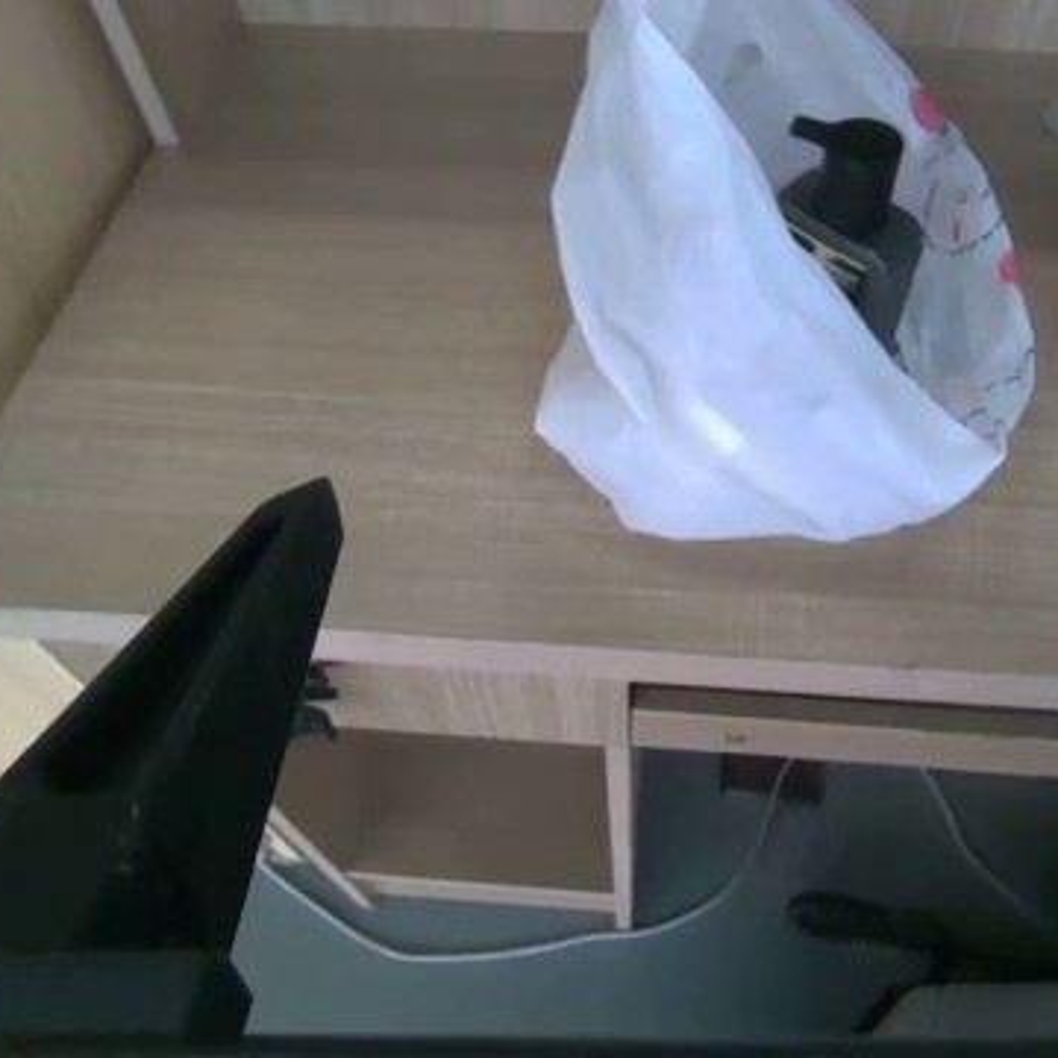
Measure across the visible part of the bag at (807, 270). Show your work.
Physical size ≈ 21.5 cm
Edges: (562, 270), (1015, 270)
Size in the image = 1015 − 562 = 453 px
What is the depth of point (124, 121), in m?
0.58
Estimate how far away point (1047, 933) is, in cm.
100.8
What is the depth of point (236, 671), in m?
0.10
